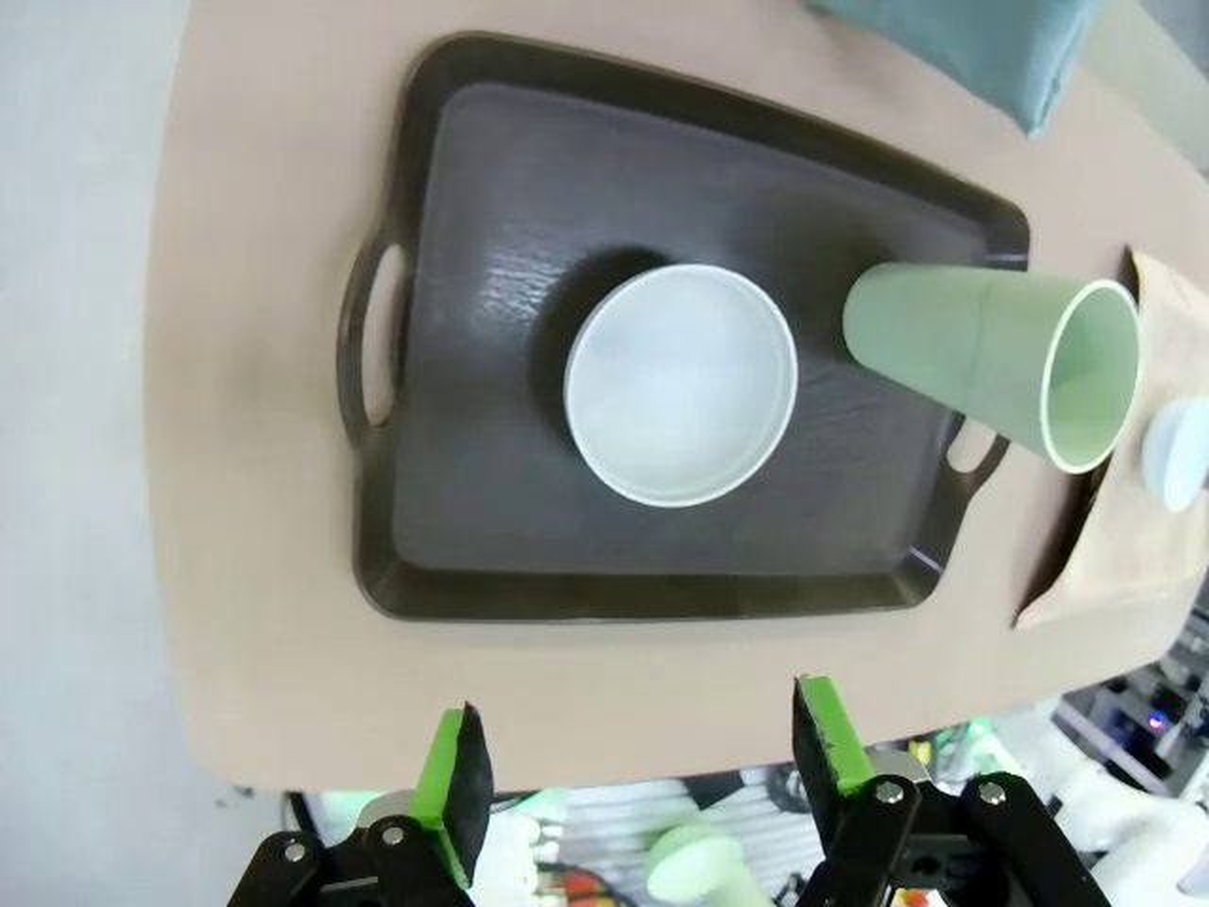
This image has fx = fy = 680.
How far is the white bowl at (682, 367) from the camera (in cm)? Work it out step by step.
Physical size ≈ 12.6 cm
Edges: (681, 265), (681, 505)
Size in the image = 505 - 265 = 240 px
Distance from the camera = focal length × physical size / size in the image = 680 × 12.6 / 240 = 35.7 cm
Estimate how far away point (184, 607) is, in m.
0.324
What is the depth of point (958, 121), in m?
0.384
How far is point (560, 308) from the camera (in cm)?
34.0
